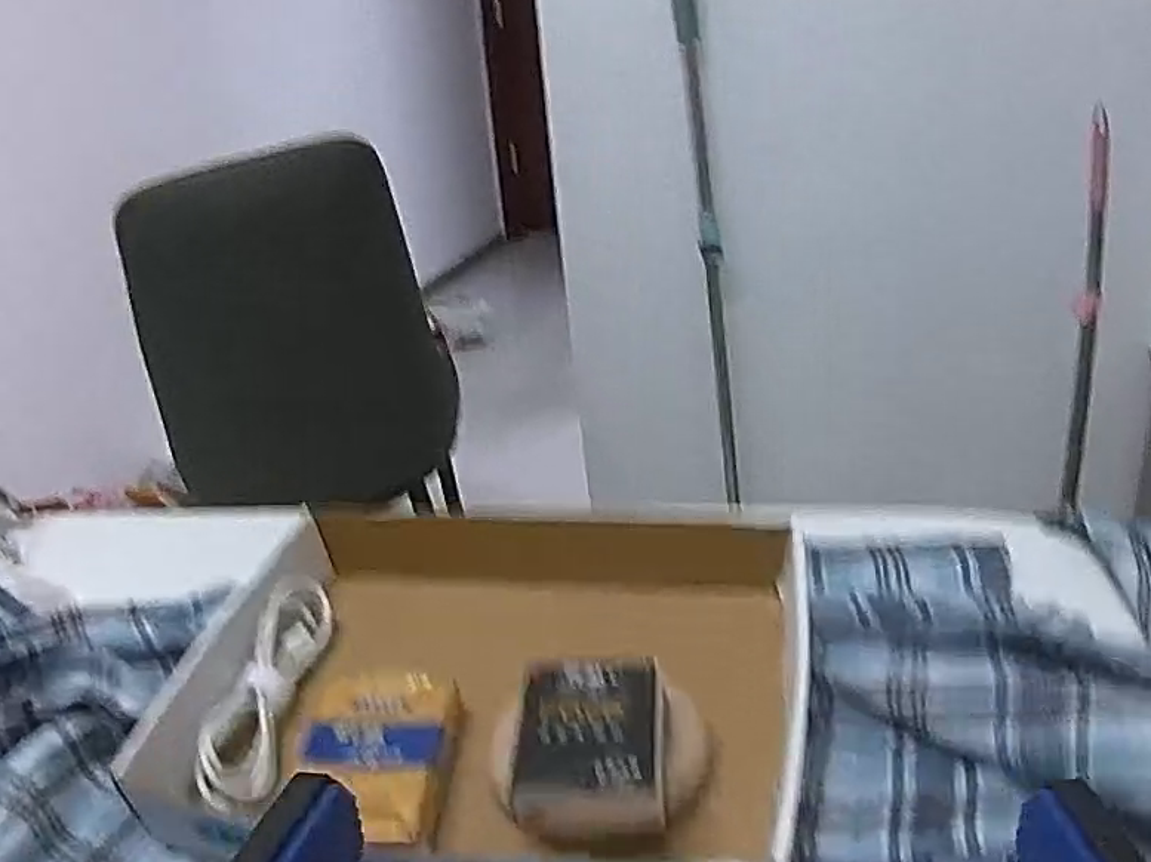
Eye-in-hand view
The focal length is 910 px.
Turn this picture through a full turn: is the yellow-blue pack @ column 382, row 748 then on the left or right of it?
left
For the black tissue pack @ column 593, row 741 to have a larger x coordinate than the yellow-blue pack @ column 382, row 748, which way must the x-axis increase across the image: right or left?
right
